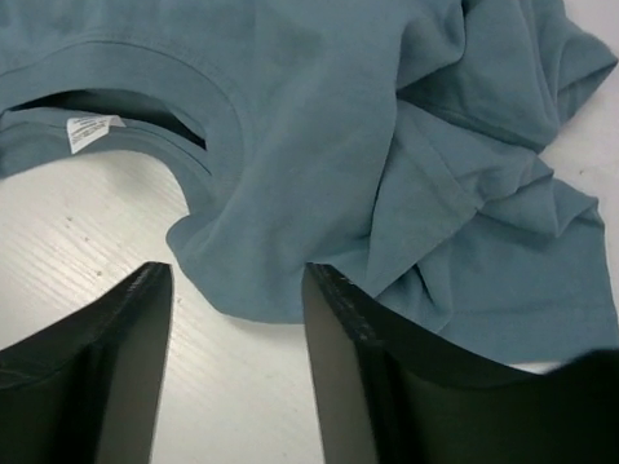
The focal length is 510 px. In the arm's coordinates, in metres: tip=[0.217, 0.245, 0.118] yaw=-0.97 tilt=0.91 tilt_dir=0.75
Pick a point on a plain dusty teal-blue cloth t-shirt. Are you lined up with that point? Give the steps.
Plain dusty teal-blue cloth t-shirt: at (350, 79)
Going straight down, the gripper lands at: (270, 257)
Error right in the image: about 0.034 m
Error up in the image: about 0.066 m
Image right, in the arm's axes = (cos(yaw), sin(yaw)) = (cos(-0.97), sin(-0.97)) = (0.565, -0.825)
Image up, in the arm's axes = (-sin(yaw), cos(yaw)) = (0.825, 0.565)
Move = error right * image right + error up * image up = 0.034 * (0.565, -0.825) + 0.066 * (0.825, 0.565) = (0.074, 0.009) m
Target = tip + move = (0.217, 0.245) + (0.074, 0.009) = (0.291, 0.254) m
Distance to move = sqrt(0.074^2 + 0.009^2) = 0.075 m
Lined up (within 0.02 m)? 0.075 >= 0.02, so no
